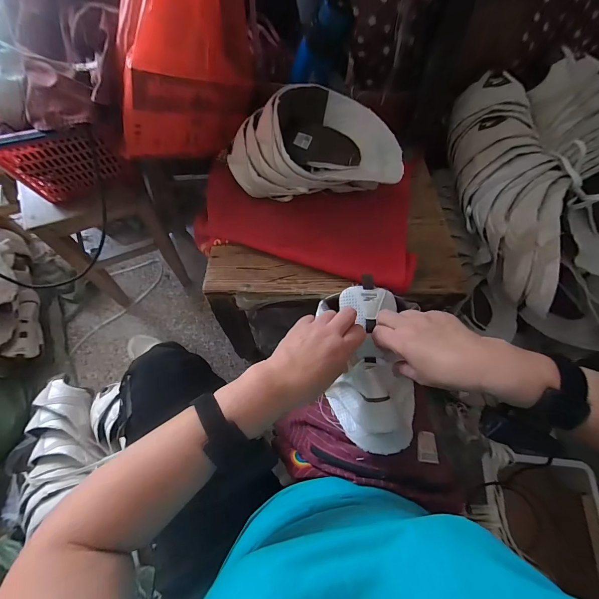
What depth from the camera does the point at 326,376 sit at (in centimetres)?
34.6

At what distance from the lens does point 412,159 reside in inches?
24.27

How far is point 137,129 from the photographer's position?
1.507 feet

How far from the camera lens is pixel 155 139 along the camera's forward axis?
1.613 feet

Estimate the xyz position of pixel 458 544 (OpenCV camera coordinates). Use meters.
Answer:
(0.123, 0.189, 0.239)

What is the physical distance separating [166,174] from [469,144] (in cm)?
72.3

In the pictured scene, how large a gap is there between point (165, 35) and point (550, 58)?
612 millimetres

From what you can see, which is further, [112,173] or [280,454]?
[112,173]

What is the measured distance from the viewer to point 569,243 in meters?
0.53

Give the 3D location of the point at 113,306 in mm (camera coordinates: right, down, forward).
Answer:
(-586, 21, 971)

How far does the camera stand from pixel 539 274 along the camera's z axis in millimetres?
474

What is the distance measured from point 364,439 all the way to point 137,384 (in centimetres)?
31.6

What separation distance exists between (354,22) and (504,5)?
9.27 inches

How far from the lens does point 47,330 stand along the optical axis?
0.90 m

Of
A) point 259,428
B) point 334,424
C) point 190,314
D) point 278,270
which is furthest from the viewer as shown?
point 190,314

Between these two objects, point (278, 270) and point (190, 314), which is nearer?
point (278, 270)

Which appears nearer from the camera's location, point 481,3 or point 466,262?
point 481,3

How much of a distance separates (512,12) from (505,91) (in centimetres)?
10.6

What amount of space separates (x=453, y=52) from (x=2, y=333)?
3.768 ft

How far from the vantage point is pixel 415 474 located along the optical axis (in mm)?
405

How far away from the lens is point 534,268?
1.569 feet

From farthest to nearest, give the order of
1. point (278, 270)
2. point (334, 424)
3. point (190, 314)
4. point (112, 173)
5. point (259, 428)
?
point (190, 314)
point (112, 173)
point (278, 270)
point (334, 424)
point (259, 428)

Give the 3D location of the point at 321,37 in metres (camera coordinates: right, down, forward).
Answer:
(0.035, -0.418, 0.493)
